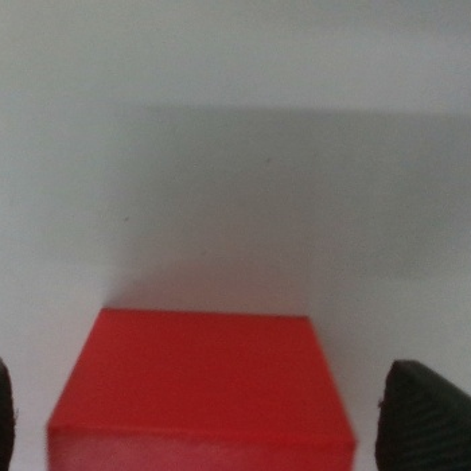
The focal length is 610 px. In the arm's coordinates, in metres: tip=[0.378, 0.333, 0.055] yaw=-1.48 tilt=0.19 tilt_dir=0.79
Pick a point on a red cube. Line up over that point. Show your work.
Red cube: pixel (201, 396)
Going straight down, the gripper lands at: (195, 403)
Gap right in the image ≈ 0.001 m
Gap up in the image ≈ 0.001 m
Image right, in the arm's axes = (cos(yaw), sin(yaw)) = (cos(-1.48), sin(-1.48)) = (0.091, -0.996)
Image up, in the arm's axes = (-sin(yaw), cos(yaw)) = (0.996, 0.091)
Move = gap right · image right + gap up · image up = 0.001 · (0.091, -0.996) + 0.001 · (0.996, 0.091) = (0.001, -0.001) m
Target = tip + move = (0.378, 0.333) + (0.001, -0.001) = (0.379, 0.332) m
Distance to move = √(0.001² + (-0.001)²) = 0.001 m
Lined up before moving (within 0.02 m)? 0.001 < 0.02, so yes
